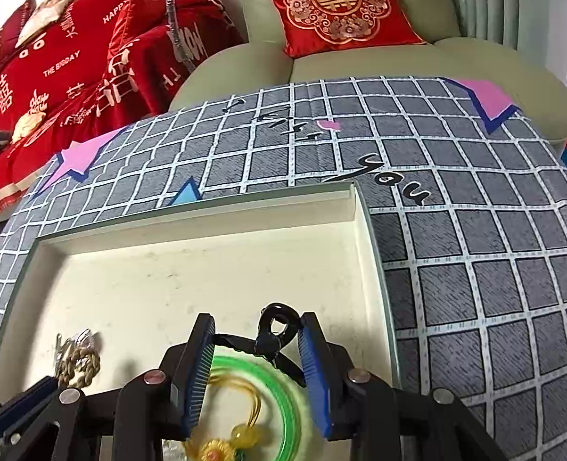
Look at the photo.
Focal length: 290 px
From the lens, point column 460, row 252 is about 16 centimeters away.
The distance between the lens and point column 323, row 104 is 29 centimeters.
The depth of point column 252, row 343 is 12 centimeters.
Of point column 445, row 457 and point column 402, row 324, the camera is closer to point column 445, row 457.
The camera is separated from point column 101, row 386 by 14 centimeters.
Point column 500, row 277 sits 15 centimeters from the camera.
